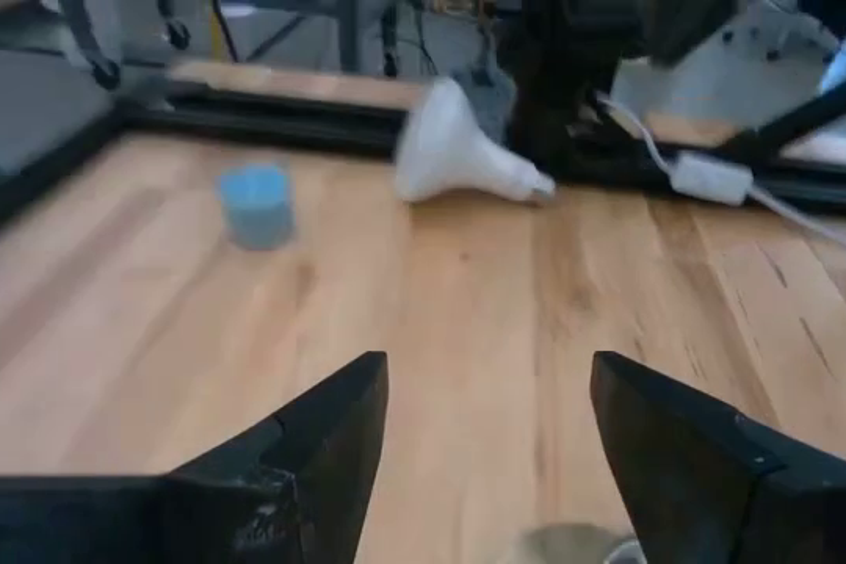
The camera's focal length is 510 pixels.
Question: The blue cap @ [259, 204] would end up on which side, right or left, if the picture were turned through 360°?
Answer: Left.

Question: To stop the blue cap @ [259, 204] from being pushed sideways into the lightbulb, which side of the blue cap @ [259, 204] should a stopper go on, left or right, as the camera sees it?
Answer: Right.

